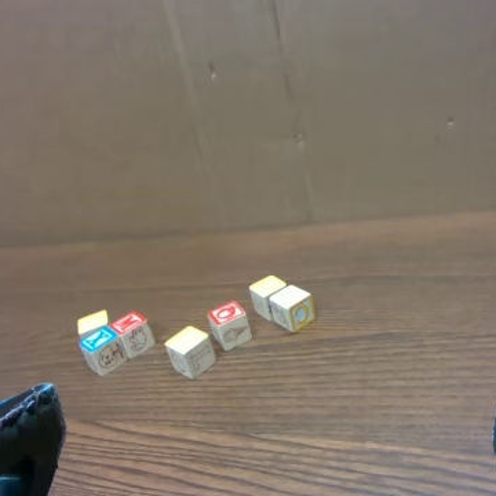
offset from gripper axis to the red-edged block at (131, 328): 14.3 centimetres left; 18.4 centimetres down
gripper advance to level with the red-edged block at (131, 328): 29.1 centimetres
